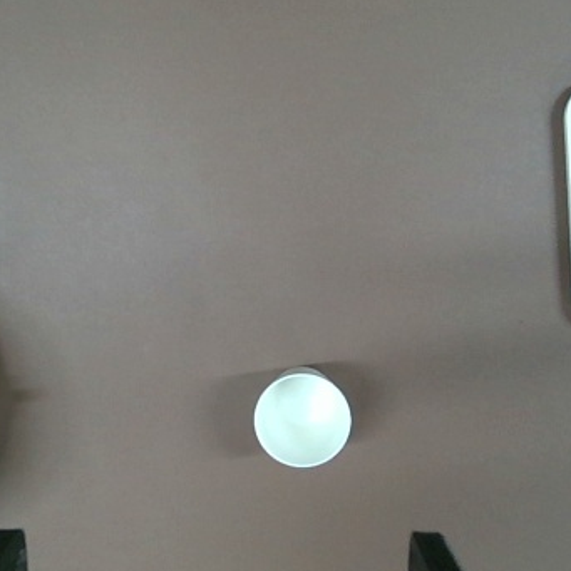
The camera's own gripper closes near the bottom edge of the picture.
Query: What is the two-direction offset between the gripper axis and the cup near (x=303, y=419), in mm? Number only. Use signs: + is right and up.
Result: [49, -55]
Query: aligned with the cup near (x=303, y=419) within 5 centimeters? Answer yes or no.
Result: No
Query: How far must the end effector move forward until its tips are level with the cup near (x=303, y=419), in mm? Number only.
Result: 386
